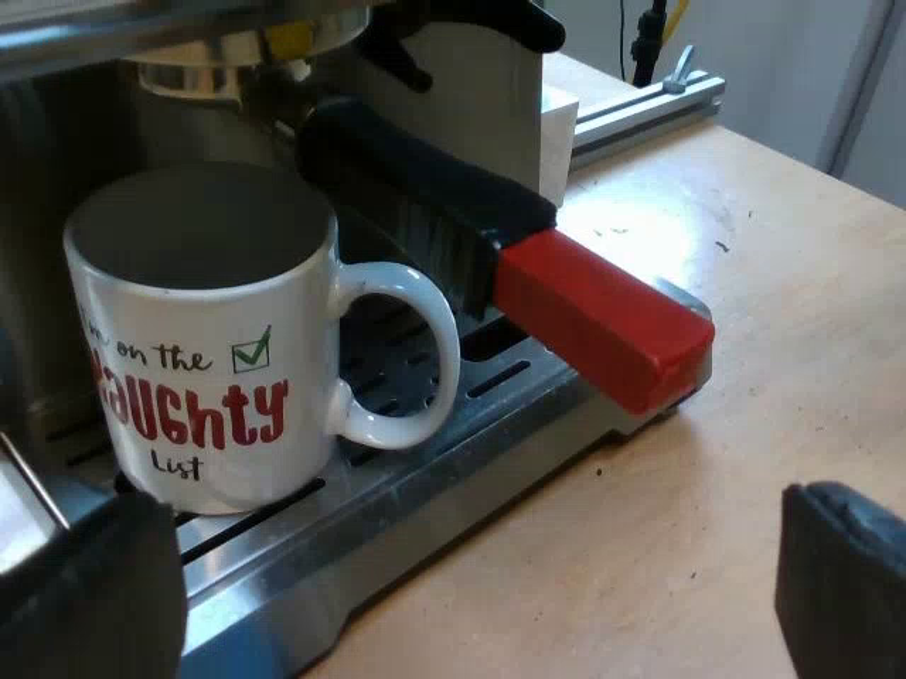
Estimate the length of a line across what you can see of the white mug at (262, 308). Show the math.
True size ≈ 11.4 cm
Edge pixels: (221, 163), (311, 478)
Apparent size = √((311 - 221)² + (478 - 163)²) = 328 px
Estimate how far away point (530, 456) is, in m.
0.36
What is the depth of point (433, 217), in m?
0.20
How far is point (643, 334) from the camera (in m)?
0.17
